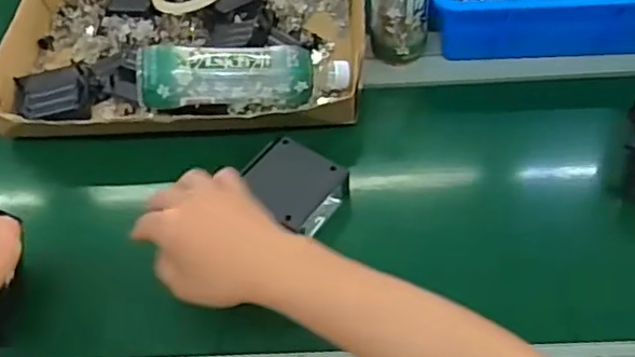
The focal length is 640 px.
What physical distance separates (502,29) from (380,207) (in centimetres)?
23.7

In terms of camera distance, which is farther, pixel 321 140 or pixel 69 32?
pixel 69 32

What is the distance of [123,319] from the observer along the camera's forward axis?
64.0cm

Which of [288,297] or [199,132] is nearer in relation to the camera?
[288,297]

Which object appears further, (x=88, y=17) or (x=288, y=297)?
(x=88, y=17)

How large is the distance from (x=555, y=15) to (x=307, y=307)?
0.42 meters

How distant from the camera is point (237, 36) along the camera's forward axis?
732 mm

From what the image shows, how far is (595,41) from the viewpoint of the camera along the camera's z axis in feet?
2.29

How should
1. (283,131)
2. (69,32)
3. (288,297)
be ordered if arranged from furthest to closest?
(69,32)
(283,131)
(288,297)

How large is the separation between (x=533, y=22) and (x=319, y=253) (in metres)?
0.38

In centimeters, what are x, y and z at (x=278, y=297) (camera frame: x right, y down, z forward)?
(-2.8, 8.5, 47.1)

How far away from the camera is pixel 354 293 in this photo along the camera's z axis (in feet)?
1.48

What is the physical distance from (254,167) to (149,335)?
19.9 centimetres

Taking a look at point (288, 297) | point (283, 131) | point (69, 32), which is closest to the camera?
point (288, 297)

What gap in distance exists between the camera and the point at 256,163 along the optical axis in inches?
24.46

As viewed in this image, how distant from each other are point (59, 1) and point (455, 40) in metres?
0.52

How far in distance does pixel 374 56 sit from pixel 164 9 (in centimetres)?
27.6

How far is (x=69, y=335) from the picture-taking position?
24.37 inches

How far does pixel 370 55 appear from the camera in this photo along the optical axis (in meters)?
0.73

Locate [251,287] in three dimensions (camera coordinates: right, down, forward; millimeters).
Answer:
(-48, 79, 478)

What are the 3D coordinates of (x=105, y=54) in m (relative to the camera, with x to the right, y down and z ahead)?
(-0.257, -0.152, 0.772)

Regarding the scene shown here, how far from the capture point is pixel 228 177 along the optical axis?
0.54 metres

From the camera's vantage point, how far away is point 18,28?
2.456 ft
